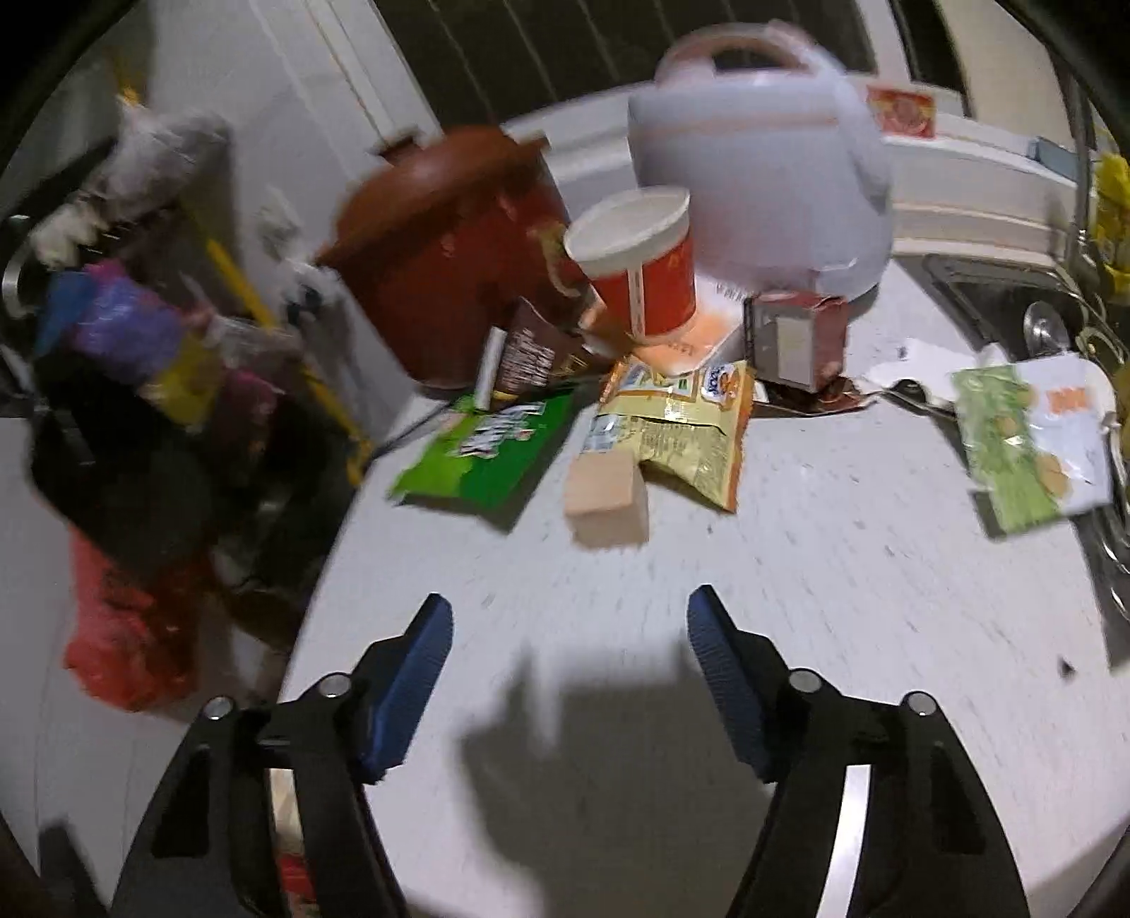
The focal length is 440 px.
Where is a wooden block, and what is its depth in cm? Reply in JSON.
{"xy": [606, 492], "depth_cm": 20.9}
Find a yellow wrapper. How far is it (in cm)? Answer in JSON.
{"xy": [684, 425], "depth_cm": 22.0}
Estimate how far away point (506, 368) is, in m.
0.274
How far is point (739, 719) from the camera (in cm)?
7.7
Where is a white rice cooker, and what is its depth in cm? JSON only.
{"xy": [782, 164], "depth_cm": 18.0}
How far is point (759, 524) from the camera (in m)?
0.206
